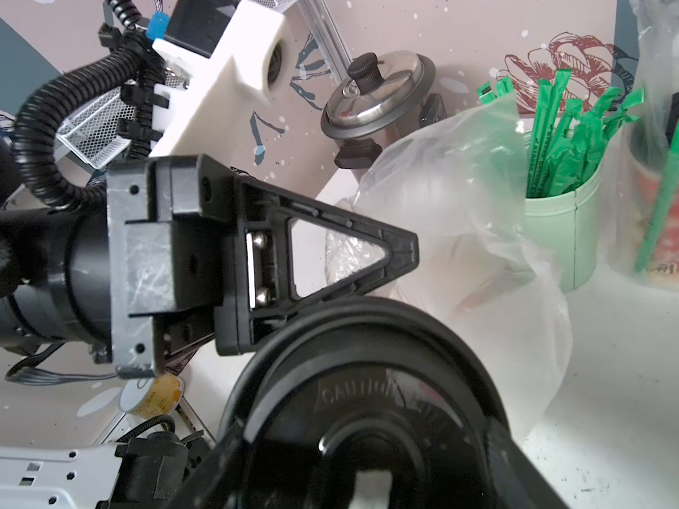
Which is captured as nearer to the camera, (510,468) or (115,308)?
(510,468)

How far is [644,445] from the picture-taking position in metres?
0.28

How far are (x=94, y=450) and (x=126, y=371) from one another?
0.34 meters

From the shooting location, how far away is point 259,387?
0.10 meters

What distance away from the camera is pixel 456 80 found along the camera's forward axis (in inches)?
26.45

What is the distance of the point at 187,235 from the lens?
11.3 cm

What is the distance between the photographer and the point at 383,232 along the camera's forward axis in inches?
5.74

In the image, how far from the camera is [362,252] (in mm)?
152

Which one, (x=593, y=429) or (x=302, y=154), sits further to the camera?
(x=302, y=154)

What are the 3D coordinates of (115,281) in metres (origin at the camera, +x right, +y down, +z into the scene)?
(-0.068, 0.008, 0.108)

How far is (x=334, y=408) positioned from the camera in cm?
8.8

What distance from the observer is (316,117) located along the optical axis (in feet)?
2.69

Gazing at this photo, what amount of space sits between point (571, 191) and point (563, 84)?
10.9cm

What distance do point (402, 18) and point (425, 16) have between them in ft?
0.17

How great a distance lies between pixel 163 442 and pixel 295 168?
0.58 m

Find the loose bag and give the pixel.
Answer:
(458, 220)

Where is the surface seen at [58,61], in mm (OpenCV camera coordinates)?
(-403, -260, 507)

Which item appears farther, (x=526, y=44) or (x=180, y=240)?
(x=526, y=44)
